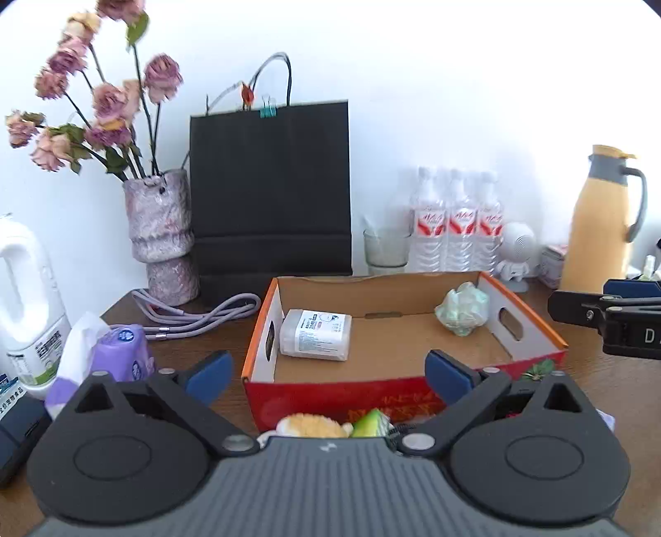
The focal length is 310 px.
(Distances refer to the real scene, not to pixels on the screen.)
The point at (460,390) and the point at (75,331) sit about 33.5 cm from each other.
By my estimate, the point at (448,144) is 50.5 cm from the camera.
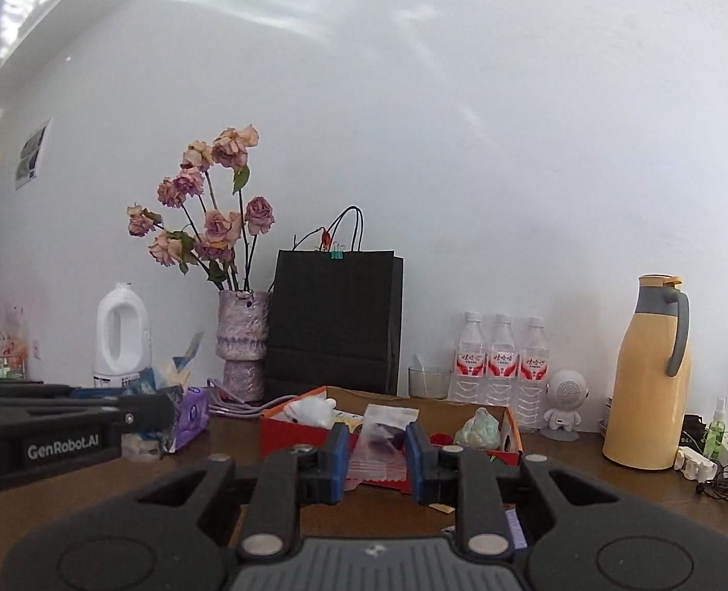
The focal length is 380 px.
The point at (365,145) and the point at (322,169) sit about 11.3 cm from each other.
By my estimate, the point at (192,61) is 102.7 cm from the camera.
